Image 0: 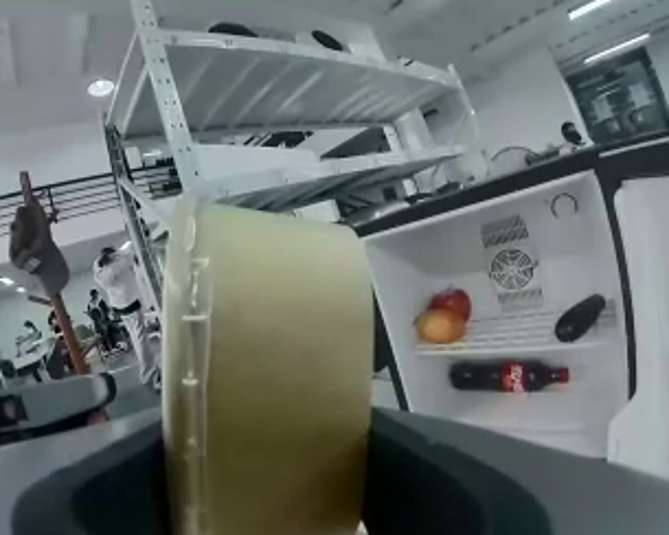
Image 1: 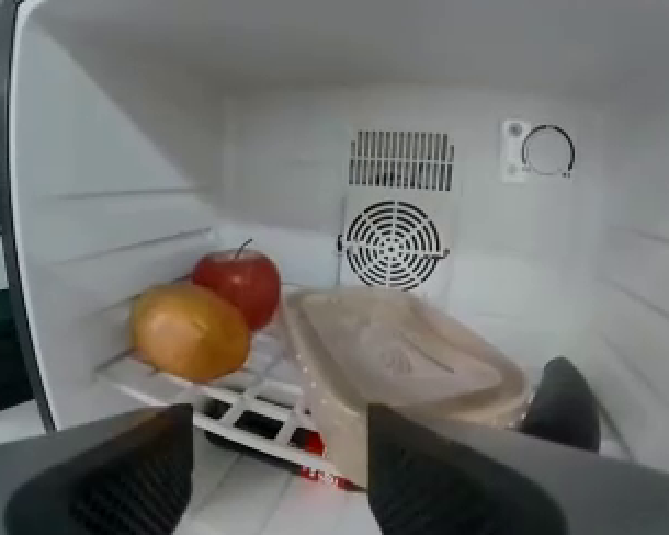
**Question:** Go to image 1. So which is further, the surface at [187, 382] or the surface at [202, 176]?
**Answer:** the surface at [202, 176]

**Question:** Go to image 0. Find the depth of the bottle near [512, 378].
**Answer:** 2.1 ft

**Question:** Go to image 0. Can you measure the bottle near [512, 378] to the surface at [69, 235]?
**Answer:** 20.7 ft

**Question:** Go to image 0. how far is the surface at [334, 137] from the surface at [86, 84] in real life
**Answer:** 13.0 ft

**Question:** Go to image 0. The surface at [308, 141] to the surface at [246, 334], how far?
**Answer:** 20.3 ft

